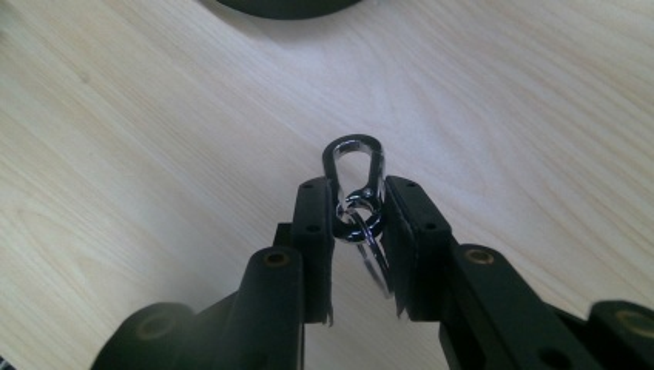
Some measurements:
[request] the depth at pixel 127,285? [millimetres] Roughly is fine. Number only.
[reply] 183
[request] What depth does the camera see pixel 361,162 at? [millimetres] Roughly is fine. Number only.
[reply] 177
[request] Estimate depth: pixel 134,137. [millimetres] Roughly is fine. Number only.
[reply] 182
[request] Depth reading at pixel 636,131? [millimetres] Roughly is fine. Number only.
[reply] 170
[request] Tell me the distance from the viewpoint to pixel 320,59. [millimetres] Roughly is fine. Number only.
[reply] 176
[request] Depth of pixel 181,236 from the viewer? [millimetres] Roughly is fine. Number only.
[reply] 181
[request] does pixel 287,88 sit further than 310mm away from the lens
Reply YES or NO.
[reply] NO
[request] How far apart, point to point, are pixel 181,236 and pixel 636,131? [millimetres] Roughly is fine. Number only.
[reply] 244
